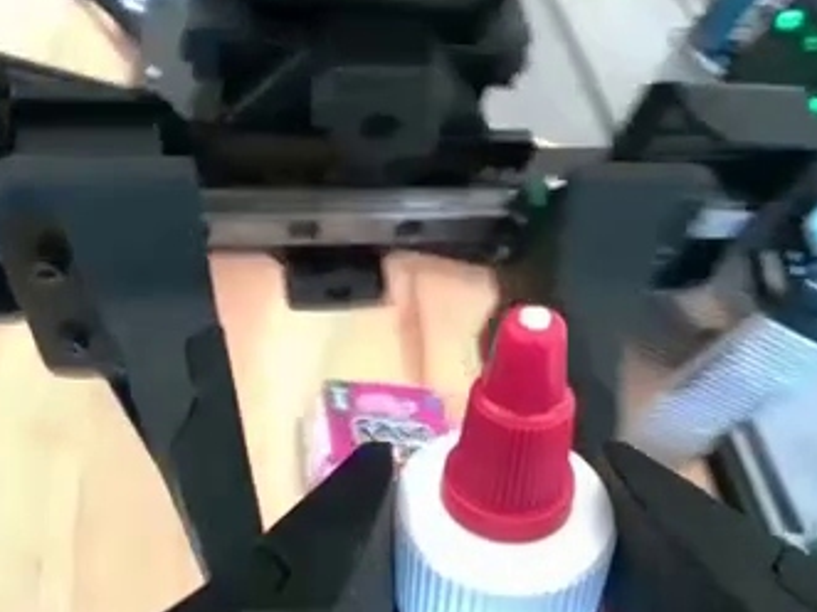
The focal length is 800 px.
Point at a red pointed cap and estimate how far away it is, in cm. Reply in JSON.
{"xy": [509, 462], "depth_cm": 8.3}
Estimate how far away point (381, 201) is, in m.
0.155
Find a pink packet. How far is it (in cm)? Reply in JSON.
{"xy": [393, 413], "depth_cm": 44.0}
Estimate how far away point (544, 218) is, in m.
0.149
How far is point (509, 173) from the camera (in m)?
0.161
